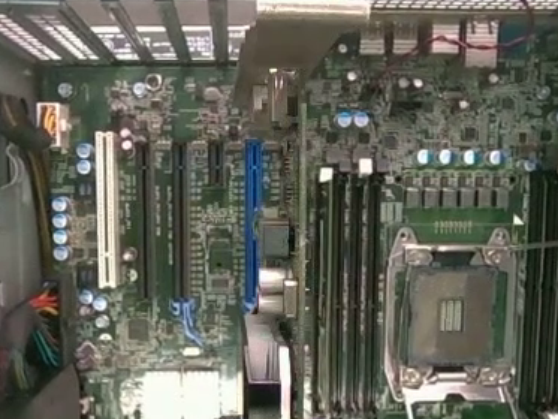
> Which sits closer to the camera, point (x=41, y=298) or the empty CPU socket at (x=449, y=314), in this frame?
point (x=41, y=298)
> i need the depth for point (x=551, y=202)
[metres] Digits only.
0.347
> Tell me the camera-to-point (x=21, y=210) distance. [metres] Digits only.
0.306
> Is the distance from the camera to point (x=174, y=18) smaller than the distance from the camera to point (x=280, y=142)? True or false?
True
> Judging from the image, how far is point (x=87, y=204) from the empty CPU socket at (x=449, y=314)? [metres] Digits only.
0.219
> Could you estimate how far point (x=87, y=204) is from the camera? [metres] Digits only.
0.330
